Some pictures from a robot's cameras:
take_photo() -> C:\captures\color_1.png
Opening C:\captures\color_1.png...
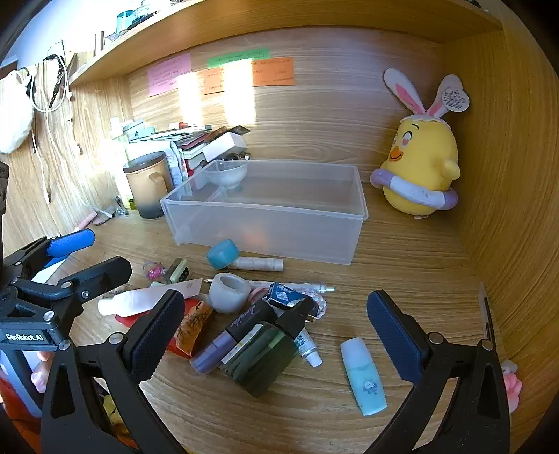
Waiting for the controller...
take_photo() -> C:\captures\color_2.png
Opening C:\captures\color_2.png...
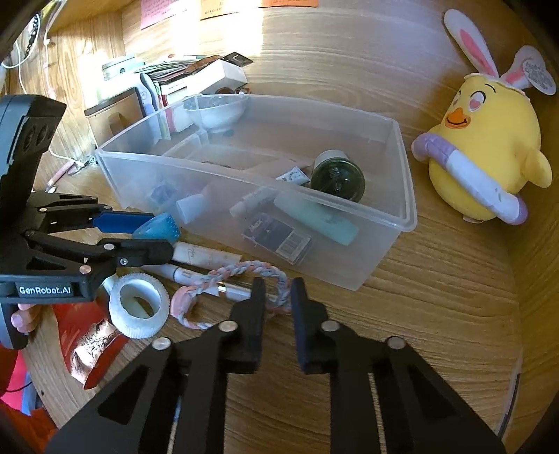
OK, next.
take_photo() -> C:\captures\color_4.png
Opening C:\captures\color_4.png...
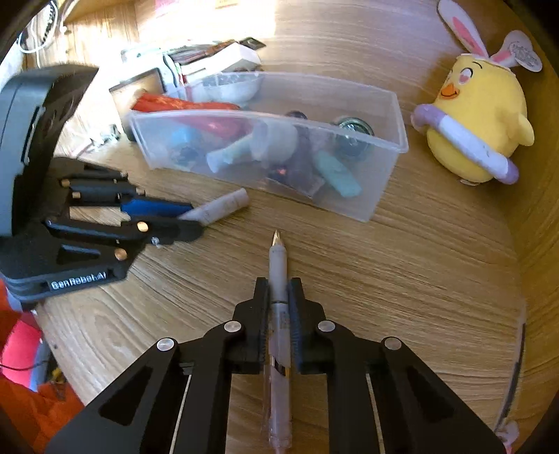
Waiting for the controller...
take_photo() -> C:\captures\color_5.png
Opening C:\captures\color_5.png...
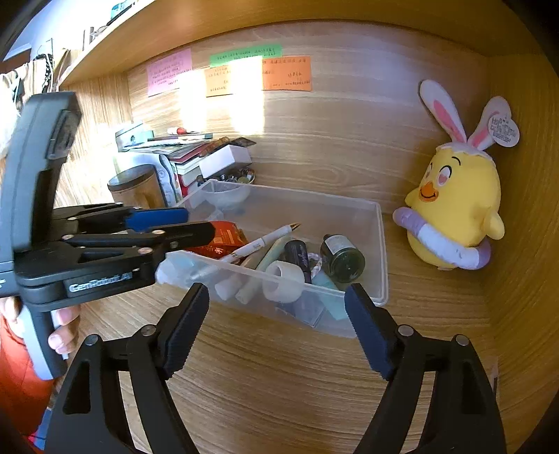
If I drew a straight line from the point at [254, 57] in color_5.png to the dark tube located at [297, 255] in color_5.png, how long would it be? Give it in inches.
13.3 inches.

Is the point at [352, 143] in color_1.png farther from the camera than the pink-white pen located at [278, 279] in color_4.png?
Yep.

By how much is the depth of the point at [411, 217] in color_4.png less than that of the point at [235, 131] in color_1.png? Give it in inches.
9.9 inches.

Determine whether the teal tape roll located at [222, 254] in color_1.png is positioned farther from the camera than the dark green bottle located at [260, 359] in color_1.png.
Yep.

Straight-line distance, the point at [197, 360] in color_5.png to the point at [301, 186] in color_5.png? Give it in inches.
13.2 inches.

